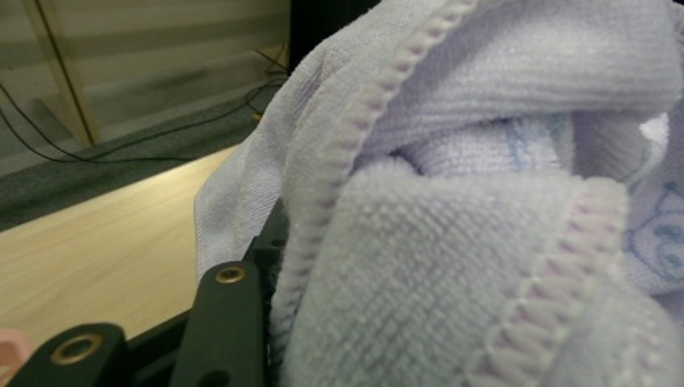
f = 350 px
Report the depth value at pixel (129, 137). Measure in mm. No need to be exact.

Its depth is about 1445 mm.

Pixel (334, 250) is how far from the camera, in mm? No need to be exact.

Looks like 61 mm.

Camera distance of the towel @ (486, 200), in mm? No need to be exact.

Depth: 56 mm.

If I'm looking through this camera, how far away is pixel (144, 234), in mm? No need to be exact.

Depth: 400 mm.

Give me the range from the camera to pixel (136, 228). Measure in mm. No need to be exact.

Maybe 404 mm.

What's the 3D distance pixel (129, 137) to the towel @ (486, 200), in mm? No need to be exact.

Around 1674 mm.

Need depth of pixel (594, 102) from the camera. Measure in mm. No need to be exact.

Close to 65 mm.

